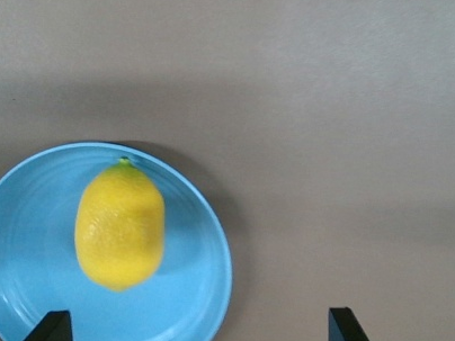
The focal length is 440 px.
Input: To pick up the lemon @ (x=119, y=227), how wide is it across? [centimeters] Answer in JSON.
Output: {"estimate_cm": 5.9}
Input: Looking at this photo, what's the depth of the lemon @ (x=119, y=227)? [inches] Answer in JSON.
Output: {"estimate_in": 11.1}
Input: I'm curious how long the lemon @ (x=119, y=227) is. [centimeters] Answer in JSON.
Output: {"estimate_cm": 9.0}
